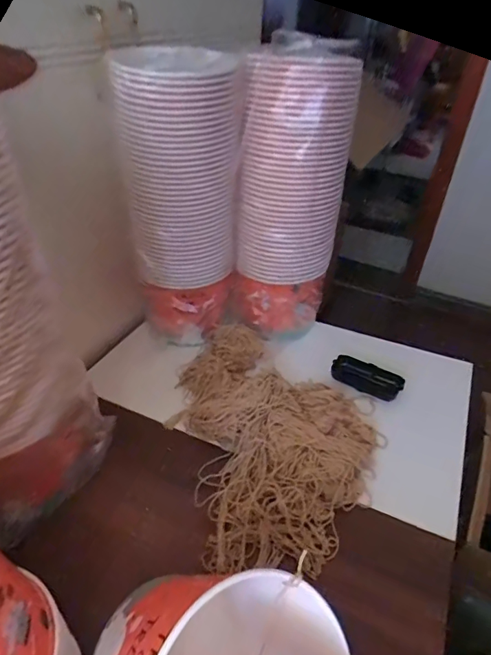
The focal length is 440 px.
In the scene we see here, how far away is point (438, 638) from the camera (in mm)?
444

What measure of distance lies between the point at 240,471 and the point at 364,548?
164 millimetres

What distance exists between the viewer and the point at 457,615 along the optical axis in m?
0.456

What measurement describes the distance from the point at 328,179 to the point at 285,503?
1.464 feet

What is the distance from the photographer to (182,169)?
57.0cm

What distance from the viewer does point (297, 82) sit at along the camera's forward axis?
21.59 inches

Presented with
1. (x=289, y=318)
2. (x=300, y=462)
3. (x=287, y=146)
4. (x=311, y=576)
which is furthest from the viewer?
(x=289, y=318)

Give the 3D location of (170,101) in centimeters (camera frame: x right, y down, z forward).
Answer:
(-8.8, -26.4, 51.3)

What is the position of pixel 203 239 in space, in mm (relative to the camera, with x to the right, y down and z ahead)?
(-62, -130, 651)

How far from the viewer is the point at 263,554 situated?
1.554 ft

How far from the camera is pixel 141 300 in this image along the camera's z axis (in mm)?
699

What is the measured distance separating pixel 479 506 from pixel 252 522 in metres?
0.411

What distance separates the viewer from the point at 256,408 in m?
0.598

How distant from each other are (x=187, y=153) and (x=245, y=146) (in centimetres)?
9.3

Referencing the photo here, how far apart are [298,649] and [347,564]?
15.7cm

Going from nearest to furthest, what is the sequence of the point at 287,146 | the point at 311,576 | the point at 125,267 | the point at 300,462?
1. the point at 311,576
2. the point at 300,462
3. the point at 287,146
4. the point at 125,267

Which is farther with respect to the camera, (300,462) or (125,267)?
(125,267)

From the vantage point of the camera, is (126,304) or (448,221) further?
(126,304)

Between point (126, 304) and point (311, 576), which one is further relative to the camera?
point (126, 304)

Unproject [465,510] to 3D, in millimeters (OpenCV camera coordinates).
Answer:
(361, 300, 720)

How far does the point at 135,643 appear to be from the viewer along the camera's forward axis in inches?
11.46

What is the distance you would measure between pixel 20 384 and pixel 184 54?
42.1cm

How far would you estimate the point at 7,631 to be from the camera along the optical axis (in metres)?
0.281
